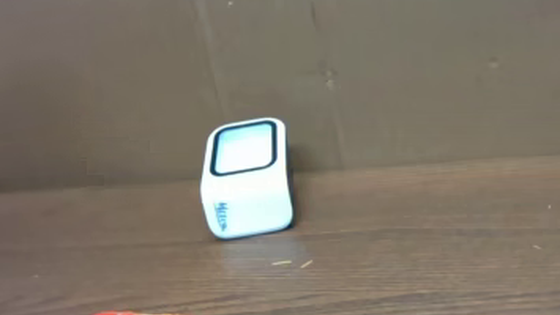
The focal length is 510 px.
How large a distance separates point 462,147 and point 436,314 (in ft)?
0.94

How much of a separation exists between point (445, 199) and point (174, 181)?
15.52 inches

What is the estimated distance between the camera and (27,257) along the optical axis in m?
0.62

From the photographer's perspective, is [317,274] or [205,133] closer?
[317,274]

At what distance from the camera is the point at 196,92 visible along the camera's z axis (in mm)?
689

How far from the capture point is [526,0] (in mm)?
514

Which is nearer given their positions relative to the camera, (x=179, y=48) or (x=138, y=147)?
(x=179, y=48)

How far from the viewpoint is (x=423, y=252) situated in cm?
44.6

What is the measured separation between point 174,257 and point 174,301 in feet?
0.27

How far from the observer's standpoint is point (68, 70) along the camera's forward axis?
0.74 m

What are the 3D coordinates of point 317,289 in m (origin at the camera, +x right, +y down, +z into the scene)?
(0.033, 0.113, 0.433)

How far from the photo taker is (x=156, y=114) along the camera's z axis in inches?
28.45

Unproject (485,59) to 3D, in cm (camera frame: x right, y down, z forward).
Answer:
(23.0, -11.1, 55.1)

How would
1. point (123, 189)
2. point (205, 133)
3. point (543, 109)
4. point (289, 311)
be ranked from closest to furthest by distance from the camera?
1. point (289, 311)
2. point (543, 109)
3. point (205, 133)
4. point (123, 189)

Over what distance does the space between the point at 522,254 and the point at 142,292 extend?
1.135ft

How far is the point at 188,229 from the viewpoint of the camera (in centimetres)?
60.0

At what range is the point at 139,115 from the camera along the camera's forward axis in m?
0.73

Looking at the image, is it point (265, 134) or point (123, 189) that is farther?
point (123, 189)

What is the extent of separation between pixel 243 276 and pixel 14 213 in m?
0.43

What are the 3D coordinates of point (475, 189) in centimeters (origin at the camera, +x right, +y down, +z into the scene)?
(21.2, 3.5, 53.0)

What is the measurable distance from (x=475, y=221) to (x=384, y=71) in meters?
0.21

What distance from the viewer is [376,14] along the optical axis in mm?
573

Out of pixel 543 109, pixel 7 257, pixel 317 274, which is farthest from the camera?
pixel 7 257
